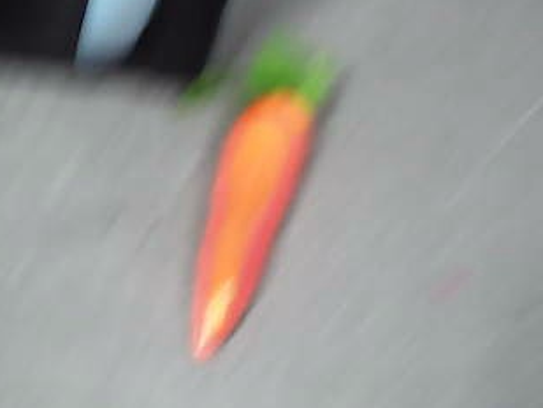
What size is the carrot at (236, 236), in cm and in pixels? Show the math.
Real size ≈ 17.6 cm
Opposite edges: (196, 357), (297, 53)
Apparent size = √((297 - 196)² + (357 - 53)²) = 320 px
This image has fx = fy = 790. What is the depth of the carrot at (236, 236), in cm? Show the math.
Distance from the camera = focal length × real size / apparent size = 790 × 17.6 / 320 = 43.5 cm
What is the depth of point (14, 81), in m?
0.514
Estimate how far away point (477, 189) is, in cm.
41.7
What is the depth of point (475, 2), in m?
0.475
